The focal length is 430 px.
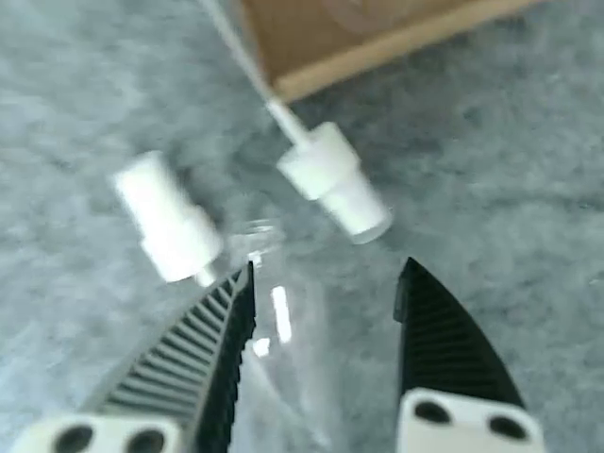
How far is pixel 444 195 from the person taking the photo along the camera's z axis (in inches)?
6.45

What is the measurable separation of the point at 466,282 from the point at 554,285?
3.6 cm

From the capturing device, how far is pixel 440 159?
161 millimetres

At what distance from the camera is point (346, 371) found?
18.3 centimetres

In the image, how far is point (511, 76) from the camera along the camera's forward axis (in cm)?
15.4

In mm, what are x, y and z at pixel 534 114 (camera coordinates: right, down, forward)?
(87, -42, 158)

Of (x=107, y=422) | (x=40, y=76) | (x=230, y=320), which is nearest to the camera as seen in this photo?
(x=107, y=422)

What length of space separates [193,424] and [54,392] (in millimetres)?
141

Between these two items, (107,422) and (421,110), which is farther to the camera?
(421,110)

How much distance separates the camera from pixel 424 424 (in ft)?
0.238

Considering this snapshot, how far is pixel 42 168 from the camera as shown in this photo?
15.8 cm

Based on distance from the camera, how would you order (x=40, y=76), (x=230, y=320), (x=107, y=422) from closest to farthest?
(x=107, y=422), (x=230, y=320), (x=40, y=76)

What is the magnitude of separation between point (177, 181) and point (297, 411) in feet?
0.365

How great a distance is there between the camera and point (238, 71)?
0.150m

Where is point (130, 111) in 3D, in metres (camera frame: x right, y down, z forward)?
(-0.061, -0.042, 0.153)

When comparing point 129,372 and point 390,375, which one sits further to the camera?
point 390,375

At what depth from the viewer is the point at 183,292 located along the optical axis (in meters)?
0.171

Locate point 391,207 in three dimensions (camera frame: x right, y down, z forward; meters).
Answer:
(0.035, -0.009, 0.165)

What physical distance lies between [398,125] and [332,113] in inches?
0.98

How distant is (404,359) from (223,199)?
3.76 inches

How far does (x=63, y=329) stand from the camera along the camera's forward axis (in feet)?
0.572

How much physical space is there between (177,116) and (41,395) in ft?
0.436
